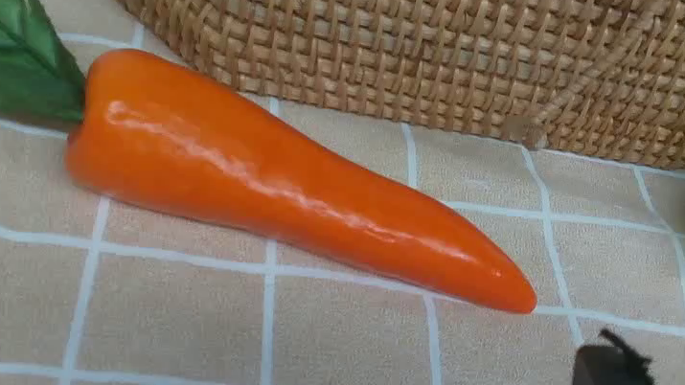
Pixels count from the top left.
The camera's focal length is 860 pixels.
Give the 3D distance separating the carrot at x=292, y=177 and the point at x=660, y=365. No need to be exact. Answer: 13 cm
Estimate the distance that separates the point at x=579, y=189 and the point at x=179, y=280. No need to be exact. Answer: 15 cm
Given 60 cm, is the carrot at x=292, y=177 nearer the camera than that? Reply YES or NO. Answer: YES
For the point at x=660, y=365 and the point at x=81, y=301, which is farther from the camera? Answer: The point at x=660, y=365
When you look at this photo, can you tell me which of the two, the point at x=418, y=222 or the point at x=86, y=377, is positioned farther away from the camera that took it? Answer: The point at x=418, y=222
Which is the far one, the point at x=579, y=189 or the point at x=179, y=280? Answer: The point at x=579, y=189
